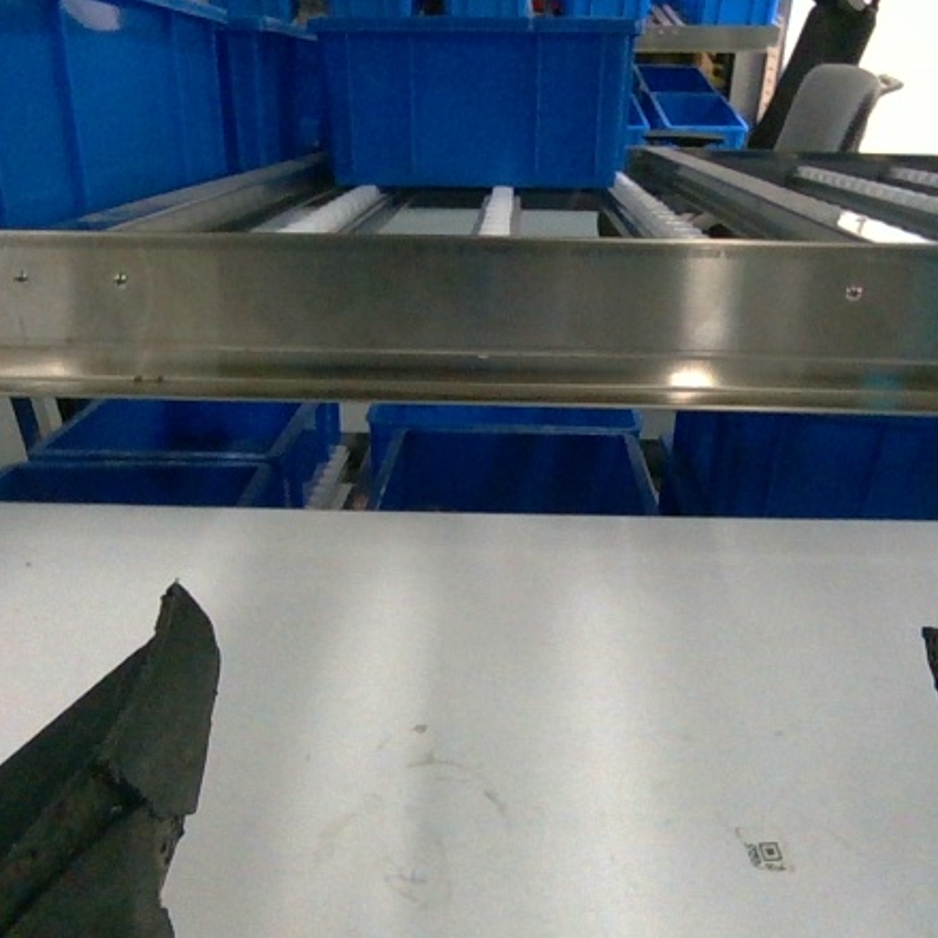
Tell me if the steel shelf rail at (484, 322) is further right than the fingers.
no

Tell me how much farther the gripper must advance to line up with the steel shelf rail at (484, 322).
roughly 38.9 cm

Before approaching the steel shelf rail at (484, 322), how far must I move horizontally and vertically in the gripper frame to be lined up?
1.7 cm left / 12.3 cm down

